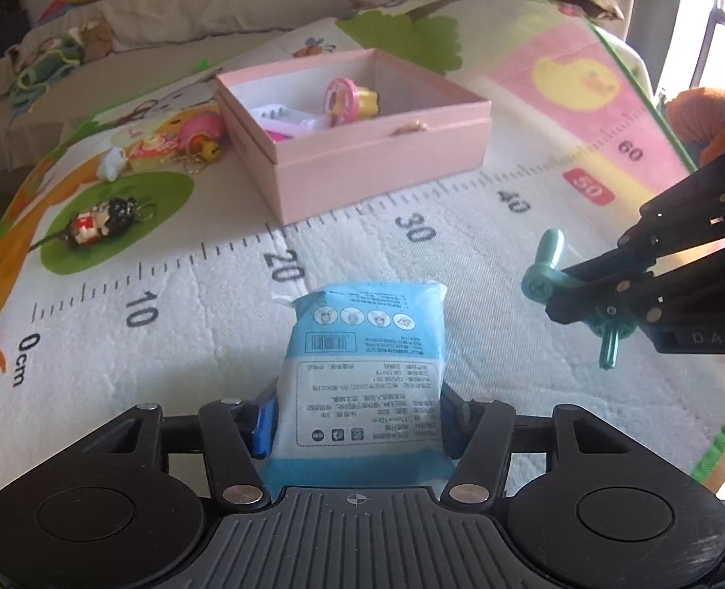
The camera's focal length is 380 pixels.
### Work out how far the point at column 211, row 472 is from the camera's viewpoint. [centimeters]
Around 6.5 centimeters.

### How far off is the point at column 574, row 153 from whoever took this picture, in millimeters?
Around 368 millimeters.

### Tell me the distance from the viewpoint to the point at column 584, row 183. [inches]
Around 13.2 inches.

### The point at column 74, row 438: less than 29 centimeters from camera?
Yes.

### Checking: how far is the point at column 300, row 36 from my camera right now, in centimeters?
Around 62.6 centimeters.

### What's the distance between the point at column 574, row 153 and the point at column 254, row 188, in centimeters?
Around 34.4 centimeters.

